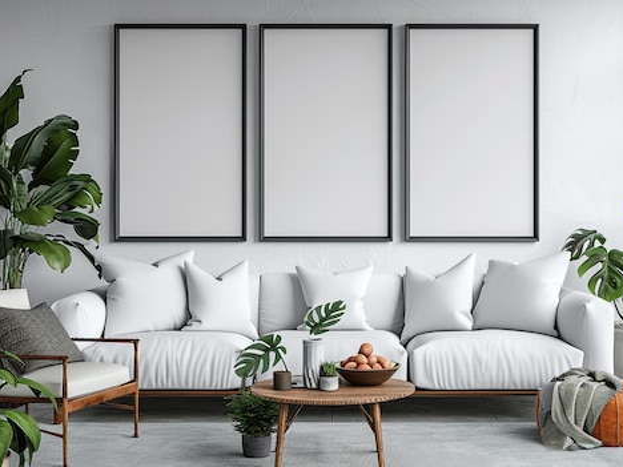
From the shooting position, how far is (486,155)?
5860 mm

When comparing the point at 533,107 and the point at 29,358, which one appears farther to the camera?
the point at 533,107

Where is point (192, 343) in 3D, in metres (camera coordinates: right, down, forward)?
(-0.68, 0.63, 4.77)

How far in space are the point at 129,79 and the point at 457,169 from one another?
2.41 meters

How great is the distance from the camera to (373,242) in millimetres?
5898

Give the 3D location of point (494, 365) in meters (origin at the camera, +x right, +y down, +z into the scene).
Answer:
(1.04, 0.75, 4.70)

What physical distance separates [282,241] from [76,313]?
5.30 ft

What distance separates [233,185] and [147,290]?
1.07 metres

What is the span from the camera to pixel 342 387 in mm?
3840

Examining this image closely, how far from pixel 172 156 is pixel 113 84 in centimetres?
66

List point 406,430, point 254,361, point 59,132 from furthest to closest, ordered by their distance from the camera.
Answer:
point 59,132 > point 406,430 > point 254,361

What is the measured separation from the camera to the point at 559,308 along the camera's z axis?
5.08 metres

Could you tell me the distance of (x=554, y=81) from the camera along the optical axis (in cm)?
590

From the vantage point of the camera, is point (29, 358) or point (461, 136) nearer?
point (29, 358)

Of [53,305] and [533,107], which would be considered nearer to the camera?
[53,305]

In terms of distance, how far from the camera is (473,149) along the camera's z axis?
231 inches

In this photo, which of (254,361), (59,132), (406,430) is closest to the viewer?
(254,361)

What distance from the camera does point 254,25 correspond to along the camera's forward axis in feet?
19.4

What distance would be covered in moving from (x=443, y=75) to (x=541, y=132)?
31.9 inches

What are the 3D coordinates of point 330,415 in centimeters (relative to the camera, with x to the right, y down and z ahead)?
(12, 108, 493)

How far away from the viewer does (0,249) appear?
5059 millimetres

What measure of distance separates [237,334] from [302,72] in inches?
77.8

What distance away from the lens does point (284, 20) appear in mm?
5908
